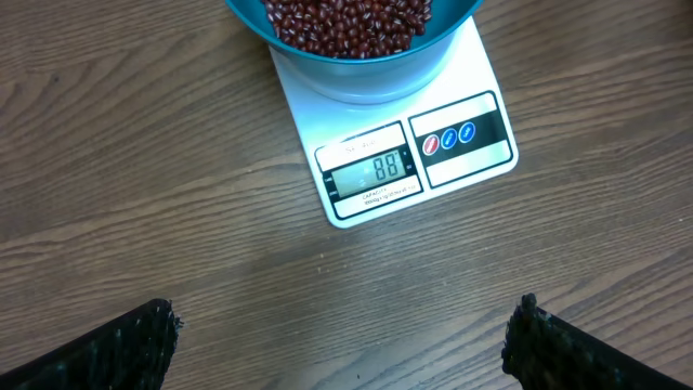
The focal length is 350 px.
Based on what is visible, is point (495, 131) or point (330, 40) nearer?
point (330, 40)

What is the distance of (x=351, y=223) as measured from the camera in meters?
0.262

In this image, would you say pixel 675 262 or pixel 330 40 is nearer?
pixel 330 40

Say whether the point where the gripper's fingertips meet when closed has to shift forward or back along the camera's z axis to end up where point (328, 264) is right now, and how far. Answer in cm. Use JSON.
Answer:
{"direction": "forward", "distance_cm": 17.9}

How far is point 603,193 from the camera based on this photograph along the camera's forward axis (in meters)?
0.278

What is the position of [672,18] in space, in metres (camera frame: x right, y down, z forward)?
(0.267, -0.146, 0.287)

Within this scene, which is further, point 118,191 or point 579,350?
point 118,191

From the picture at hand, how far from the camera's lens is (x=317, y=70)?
0.220 meters

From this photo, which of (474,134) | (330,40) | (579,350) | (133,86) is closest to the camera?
(579,350)

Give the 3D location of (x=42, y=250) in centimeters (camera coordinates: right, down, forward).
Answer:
(-24.0, 4.3, 27.4)

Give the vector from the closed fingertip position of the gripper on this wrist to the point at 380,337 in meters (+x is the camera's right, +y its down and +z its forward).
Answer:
(0.026, 0.075, 0.176)

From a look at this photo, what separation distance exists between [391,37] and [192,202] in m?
0.193

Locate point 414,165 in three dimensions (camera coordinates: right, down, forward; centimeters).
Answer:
(4.9, -2.3, 26.1)

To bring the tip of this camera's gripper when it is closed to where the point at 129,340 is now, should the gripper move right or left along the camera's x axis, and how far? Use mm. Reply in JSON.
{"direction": "left", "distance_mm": 47}

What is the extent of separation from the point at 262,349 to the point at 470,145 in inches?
8.73

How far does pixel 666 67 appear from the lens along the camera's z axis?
285mm

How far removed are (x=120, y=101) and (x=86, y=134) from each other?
0.126 ft

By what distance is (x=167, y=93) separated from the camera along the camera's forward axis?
0.282 metres

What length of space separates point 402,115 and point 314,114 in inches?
2.54

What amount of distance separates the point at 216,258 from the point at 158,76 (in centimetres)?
15.4

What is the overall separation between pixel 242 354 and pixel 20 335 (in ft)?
0.567

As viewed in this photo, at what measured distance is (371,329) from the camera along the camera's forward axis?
0.891 feet

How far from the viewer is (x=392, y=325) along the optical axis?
0.892ft

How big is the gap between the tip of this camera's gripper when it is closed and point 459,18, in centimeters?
17.9

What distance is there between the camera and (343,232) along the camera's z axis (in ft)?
0.905

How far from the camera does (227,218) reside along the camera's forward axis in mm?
276

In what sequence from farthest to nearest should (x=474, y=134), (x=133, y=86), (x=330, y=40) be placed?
(x=133, y=86) > (x=474, y=134) > (x=330, y=40)
